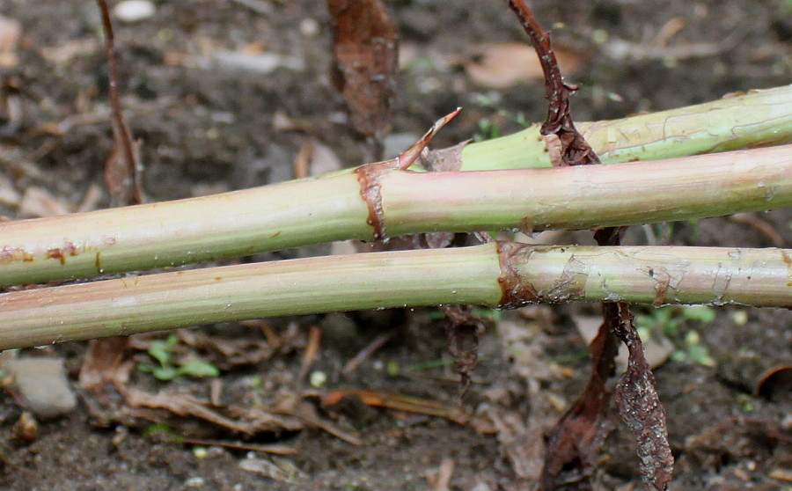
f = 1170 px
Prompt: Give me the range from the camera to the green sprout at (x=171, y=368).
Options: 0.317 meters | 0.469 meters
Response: 0.317 meters

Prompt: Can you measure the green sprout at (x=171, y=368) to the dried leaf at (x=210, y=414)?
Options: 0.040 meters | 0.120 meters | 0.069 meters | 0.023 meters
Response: 0.023 meters

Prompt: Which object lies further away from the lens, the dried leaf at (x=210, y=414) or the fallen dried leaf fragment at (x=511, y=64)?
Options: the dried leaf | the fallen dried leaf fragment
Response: the fallen dried leaf fragment

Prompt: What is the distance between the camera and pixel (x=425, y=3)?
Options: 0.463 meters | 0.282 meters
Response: 0.463 meters

